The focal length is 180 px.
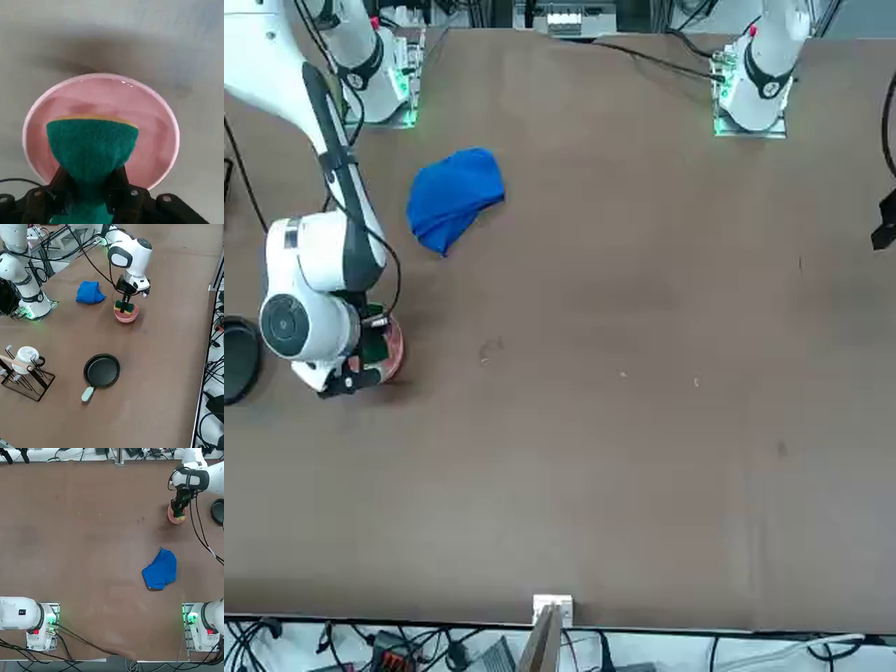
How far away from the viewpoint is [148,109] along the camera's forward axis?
17.6 centimetres

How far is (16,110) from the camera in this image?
196 mm

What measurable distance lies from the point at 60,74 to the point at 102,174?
111 millimetres

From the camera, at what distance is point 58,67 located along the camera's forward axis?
0.583 feet

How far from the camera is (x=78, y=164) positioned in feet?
0.388

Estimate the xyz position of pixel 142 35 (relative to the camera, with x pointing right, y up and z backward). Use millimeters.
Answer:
(29, 71, -169)

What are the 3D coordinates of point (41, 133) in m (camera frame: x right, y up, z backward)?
(-0.068, -0.021, -0.169)

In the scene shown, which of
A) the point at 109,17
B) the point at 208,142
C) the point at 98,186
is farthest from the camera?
the point at 208,142

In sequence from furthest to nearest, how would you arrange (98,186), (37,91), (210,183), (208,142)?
(210,183) > (208,142) > (37,91) > (98,186)

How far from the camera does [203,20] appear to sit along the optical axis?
0.543ft

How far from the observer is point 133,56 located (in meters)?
0.176

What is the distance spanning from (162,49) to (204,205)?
244 mm

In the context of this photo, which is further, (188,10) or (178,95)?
(178,95)

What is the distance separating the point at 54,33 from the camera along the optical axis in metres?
0.164

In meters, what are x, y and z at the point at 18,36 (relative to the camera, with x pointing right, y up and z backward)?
(-0.087, 0.070, -0.164)

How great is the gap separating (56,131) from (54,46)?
9.3cm

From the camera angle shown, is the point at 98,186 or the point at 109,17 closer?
the point at 98,186

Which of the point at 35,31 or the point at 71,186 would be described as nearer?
the point at 71,186

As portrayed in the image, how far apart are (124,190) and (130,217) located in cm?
2.5

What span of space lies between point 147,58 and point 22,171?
211mm

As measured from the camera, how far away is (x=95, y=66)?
0.179 m

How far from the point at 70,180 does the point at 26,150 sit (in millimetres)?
60

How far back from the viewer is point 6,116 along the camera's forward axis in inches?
7.81
